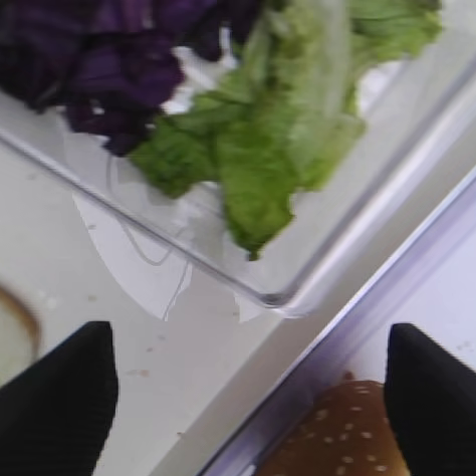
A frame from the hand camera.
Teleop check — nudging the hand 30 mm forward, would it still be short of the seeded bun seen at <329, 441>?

yes

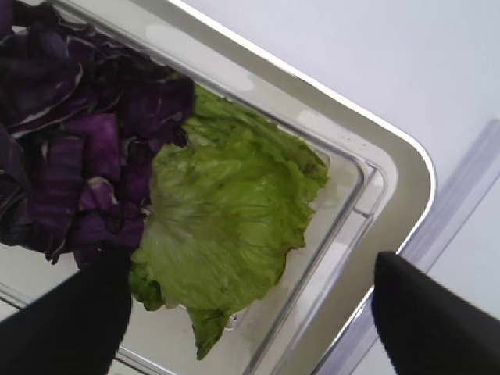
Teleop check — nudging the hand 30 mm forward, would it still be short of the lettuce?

yes

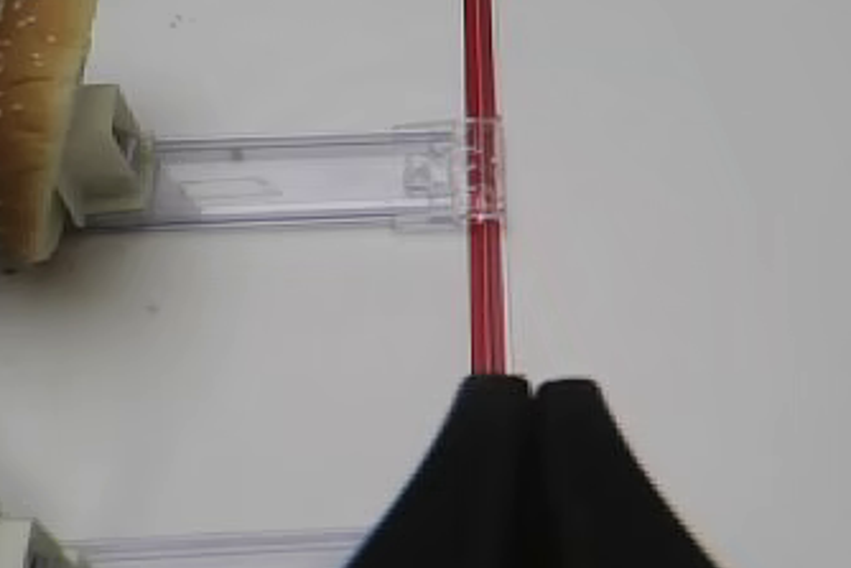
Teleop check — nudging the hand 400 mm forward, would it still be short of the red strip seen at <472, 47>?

no

